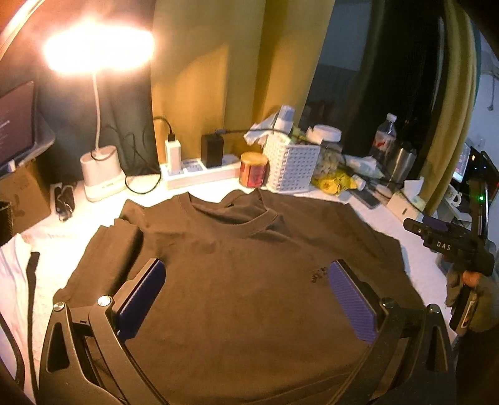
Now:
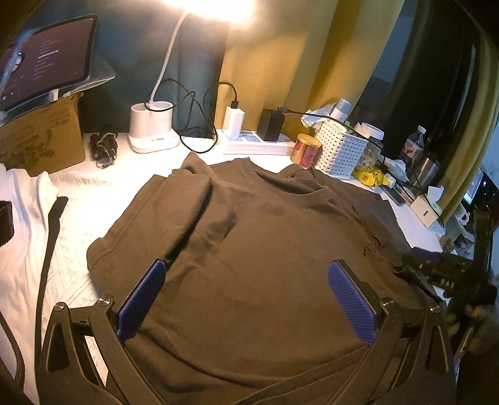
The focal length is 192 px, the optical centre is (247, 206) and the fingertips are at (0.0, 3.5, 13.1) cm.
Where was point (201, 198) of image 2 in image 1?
[129, 248]
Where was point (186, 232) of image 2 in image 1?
[119, 281]
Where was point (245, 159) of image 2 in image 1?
[184, 195]
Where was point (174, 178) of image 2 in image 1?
[112, 229]
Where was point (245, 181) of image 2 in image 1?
[180, 220]
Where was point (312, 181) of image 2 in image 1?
[251, 207]
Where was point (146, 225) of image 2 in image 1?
[93, 274]
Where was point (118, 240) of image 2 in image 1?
[74, 288]
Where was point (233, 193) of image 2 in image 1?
[162, 237]
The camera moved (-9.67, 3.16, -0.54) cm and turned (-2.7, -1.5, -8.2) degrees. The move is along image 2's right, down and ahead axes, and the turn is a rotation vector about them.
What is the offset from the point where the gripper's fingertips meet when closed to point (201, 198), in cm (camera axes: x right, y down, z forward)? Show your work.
In image 1: (129, 248)
Lens distortion: too large to triangulate
Estimated depth ≈ 22.1 cm
Right of the camera = (x - centre x) × depth / focal length = (201 - 247) × 22.1 / 192 = -5.3 cm
Down from the camera = (y - centre y) × depth / focal length = (198 - 206) × 22.1 / 192 = -0.9 cm
From the fingertips = (right, down, depth) - fingertips = (-5.3, -0.9, 22.1) - (0.0, 3.5, 13.1) = (-5.3, -4.4, 9.0) cm
Is that point where the fingertips would close? no
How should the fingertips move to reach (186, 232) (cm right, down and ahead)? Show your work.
In image 1: (119, 281)
Lens distortion: too large to triangulate
Estimated depth ≈ 20.0 cm
Right of the camera ≈ -6.6 cm
Down from the camera ≈ 2.8 cm
From the fingertips = (right, down, depth) - fingertips = (-6.6, 2.8, 20.0) - (0.0, 3.5, 13.1) = (-6.6, -0.7, 6.9) cm
Is that point where the fingertips would close? no
